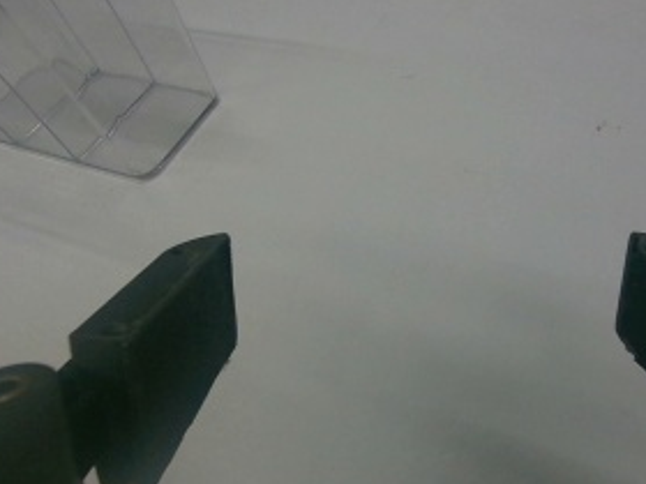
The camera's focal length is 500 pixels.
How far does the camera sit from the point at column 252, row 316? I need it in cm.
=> That's 17.4 cm.
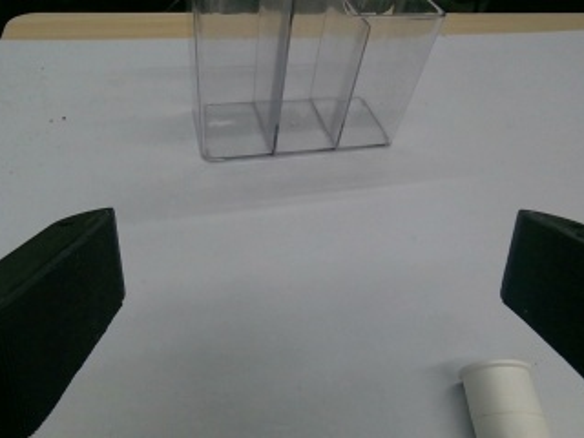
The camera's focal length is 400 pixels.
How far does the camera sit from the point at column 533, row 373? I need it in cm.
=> That's 17.6 cm.
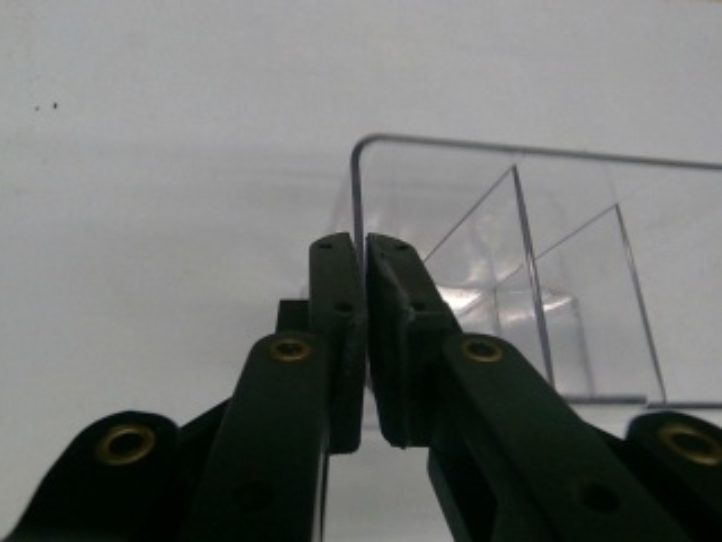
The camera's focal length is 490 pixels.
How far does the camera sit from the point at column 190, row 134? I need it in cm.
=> That's 21.5 cm.
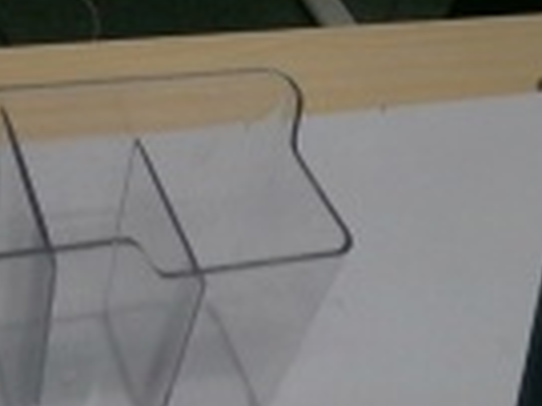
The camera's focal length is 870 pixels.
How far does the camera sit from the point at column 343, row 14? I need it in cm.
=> That's 168.8 cm.
